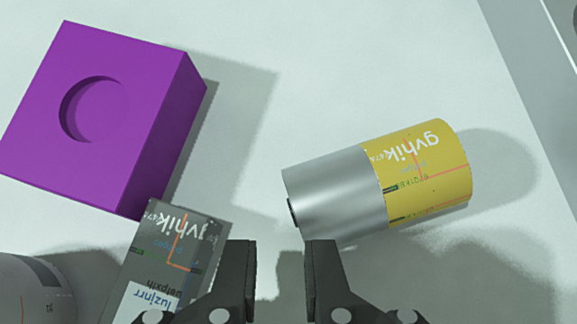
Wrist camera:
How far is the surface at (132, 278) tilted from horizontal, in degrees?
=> 0 deg
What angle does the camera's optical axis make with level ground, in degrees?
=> 72 deg
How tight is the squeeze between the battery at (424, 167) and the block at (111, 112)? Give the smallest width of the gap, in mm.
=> 48 mm
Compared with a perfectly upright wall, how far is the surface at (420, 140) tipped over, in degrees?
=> 66 deg
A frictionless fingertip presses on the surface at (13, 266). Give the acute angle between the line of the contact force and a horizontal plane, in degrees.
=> 0 deg
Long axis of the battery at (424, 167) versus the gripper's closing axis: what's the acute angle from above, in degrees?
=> 18 deg
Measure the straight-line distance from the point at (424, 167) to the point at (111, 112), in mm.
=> 117 mm
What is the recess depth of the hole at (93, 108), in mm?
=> 4 mm
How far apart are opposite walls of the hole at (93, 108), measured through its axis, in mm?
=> 27 mm
